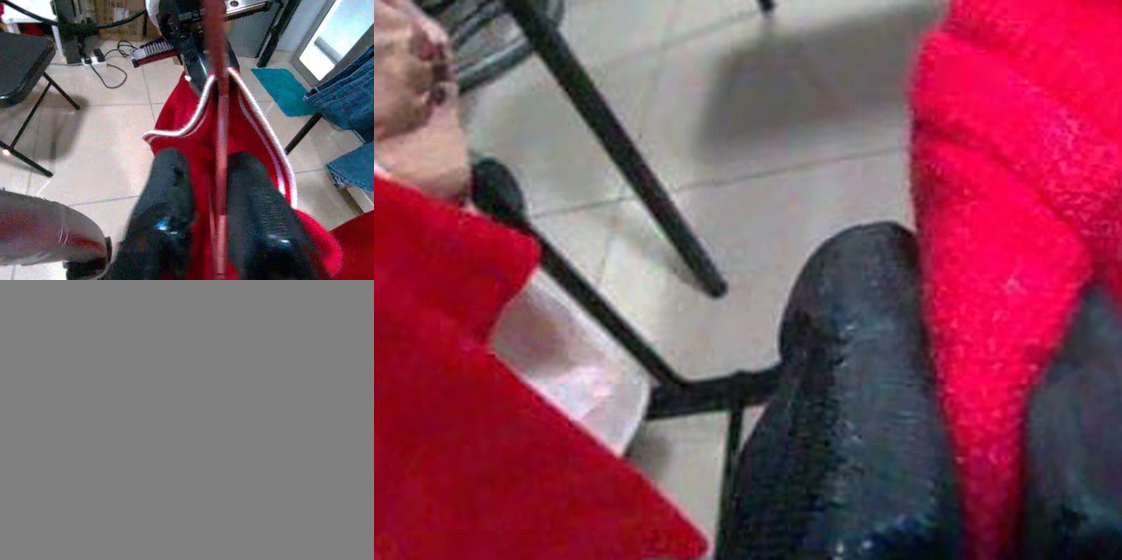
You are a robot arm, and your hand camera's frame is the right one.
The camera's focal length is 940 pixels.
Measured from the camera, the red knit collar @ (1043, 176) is 7 centimeters away.
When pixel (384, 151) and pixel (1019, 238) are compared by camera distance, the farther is pixel (384, 151).
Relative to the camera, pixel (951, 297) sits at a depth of 7 centimeters.
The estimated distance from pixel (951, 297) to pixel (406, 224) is 57 centimeters.
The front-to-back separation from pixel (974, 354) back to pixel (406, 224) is 52 centimeters.
